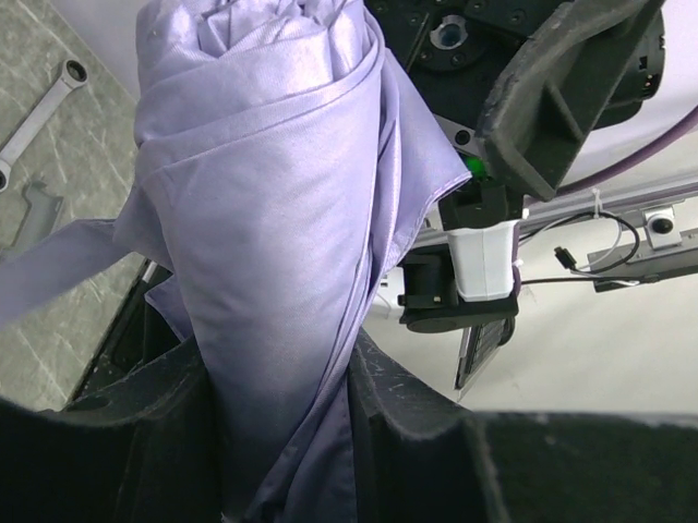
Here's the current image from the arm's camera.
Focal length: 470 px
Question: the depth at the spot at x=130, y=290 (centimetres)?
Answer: 58.7

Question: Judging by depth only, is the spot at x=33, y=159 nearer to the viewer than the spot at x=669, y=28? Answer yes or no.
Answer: yes

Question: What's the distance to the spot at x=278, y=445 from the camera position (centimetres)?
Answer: 9.7

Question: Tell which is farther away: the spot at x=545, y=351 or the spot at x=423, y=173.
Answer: spot at x=545, y=351

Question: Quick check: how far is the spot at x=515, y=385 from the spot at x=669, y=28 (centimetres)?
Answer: 120.9

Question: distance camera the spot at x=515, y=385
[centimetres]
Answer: 159.8

